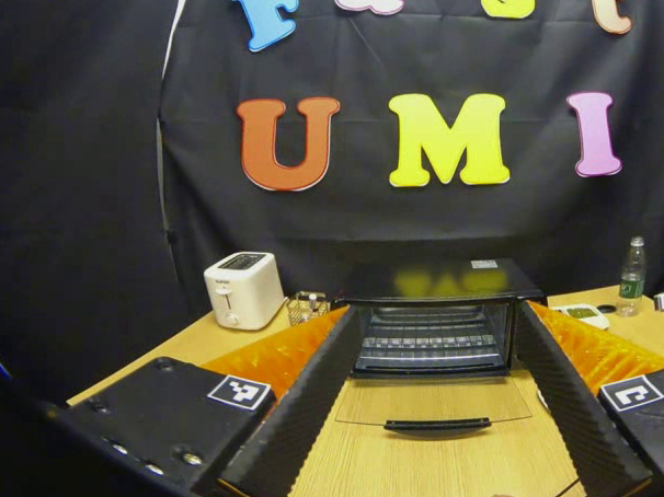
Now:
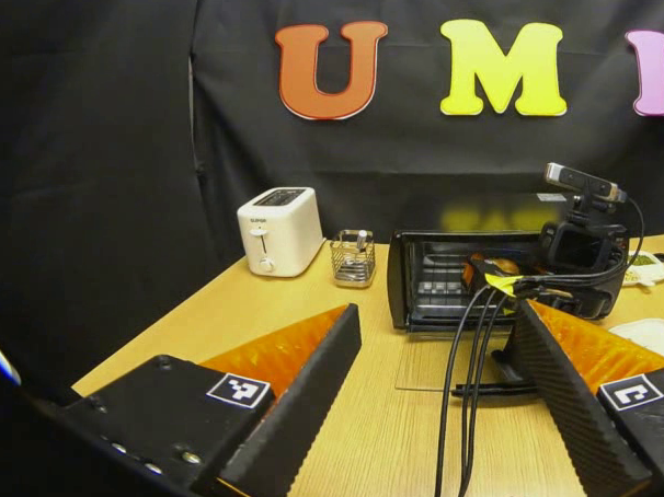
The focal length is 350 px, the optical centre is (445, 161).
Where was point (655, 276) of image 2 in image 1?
[598, 326]
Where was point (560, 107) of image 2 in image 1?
[503, 175]
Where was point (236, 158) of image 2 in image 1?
[203, 222]
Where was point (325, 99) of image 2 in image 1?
[284, 171]
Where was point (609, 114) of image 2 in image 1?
[552, 178]
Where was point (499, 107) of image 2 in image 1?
[444, 178]
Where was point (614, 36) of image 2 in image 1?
[556, 101]
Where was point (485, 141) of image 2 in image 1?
[433, 210]
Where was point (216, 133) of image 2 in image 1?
[185, 196]
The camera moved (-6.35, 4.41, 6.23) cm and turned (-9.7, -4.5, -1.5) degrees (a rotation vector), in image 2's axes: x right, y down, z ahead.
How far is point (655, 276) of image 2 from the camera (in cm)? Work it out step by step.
In image 1: (598, 326)
Lens distortion: too large to triangulate
Depth: about 54.6 cm
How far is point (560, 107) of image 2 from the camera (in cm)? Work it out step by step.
In image 1: (503, 175)
Lens distortion: too large to triangulate
Depth: about 86.9 cm
